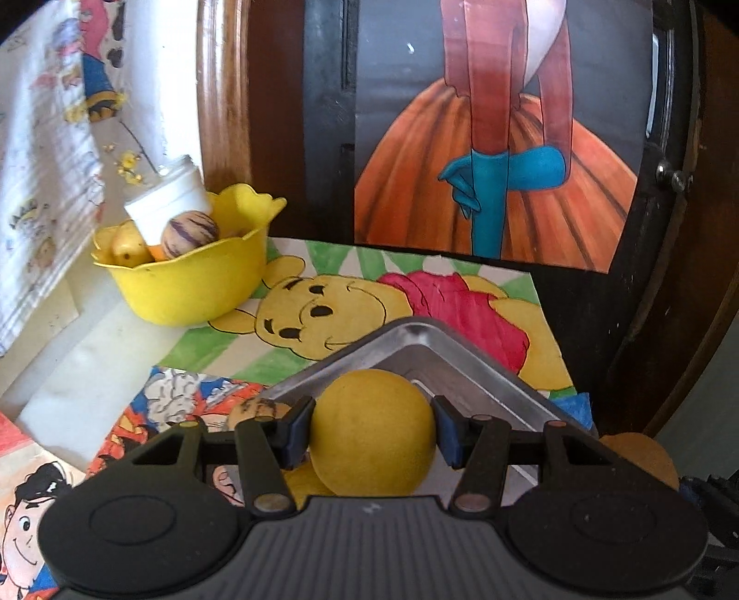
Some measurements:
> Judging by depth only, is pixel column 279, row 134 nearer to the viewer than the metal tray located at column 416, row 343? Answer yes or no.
No
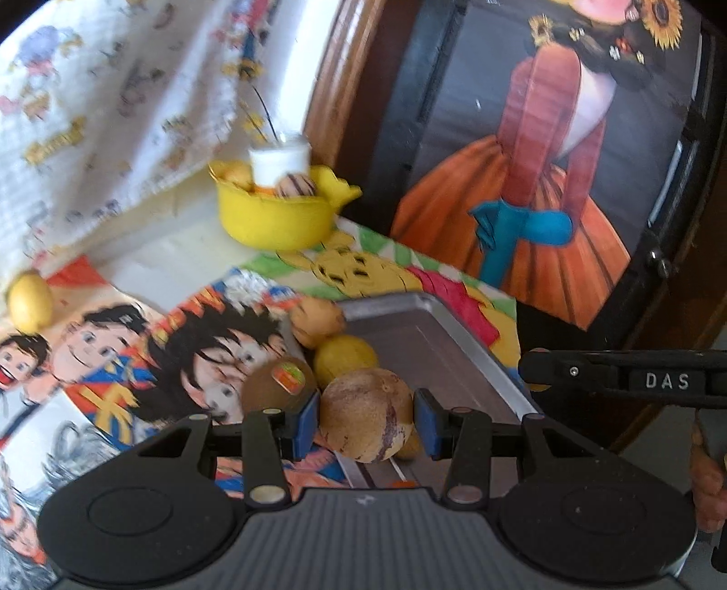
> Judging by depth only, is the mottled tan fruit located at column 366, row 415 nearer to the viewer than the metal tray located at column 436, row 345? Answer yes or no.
Yes
